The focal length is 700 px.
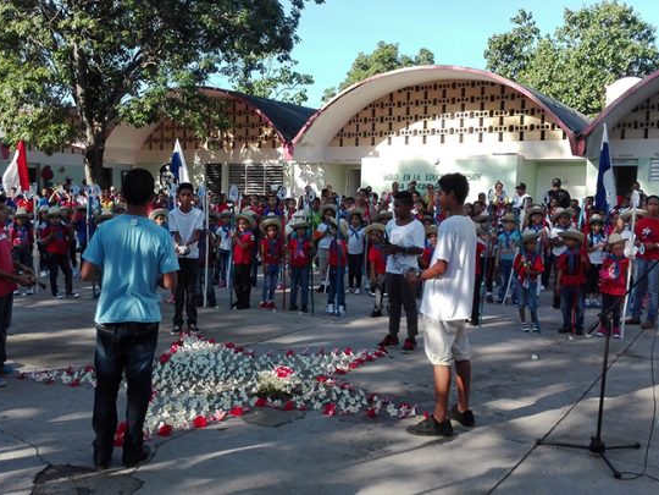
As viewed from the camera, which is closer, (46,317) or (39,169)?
(46,317)

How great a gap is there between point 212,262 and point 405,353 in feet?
16.0

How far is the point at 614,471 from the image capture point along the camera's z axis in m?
4.67

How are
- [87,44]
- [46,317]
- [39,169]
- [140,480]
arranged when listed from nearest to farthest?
[140,480] < [46,317] < [87,44] < [39,169]

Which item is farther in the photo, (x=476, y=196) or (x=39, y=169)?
(x=39, y=169)

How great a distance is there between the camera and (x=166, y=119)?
84.8ft

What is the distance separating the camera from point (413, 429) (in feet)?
17.7

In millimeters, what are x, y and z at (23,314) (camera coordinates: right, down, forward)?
(-4432, 974, 10014)

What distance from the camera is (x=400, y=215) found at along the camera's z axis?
7749 millimetres

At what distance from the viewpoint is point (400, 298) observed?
26.7 feet

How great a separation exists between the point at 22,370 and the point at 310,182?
17.5 meters

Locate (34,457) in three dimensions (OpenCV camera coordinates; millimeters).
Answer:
(-1992, 1419, 4671)

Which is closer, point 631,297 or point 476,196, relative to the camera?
point 631,297

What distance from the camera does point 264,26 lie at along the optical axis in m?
19.6

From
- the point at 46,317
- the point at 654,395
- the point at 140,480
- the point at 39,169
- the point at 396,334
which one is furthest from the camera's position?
the point at 39,169

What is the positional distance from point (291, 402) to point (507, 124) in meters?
16.4

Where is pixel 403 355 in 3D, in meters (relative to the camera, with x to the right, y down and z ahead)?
(0.82, 1.20, 7.87)

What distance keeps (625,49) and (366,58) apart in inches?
793

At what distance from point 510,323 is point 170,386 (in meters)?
5.41

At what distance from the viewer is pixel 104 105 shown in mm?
21236

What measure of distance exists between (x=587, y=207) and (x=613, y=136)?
6.40m

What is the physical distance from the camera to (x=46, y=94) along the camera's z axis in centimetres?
1988

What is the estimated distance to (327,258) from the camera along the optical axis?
1143 cm
